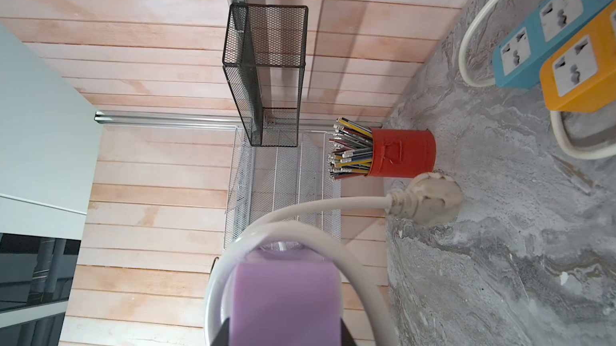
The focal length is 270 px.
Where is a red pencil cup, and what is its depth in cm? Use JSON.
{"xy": [403, 149], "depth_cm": 49.6}
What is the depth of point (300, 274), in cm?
8.1
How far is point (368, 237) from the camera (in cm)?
77.6
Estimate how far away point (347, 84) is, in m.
0.68
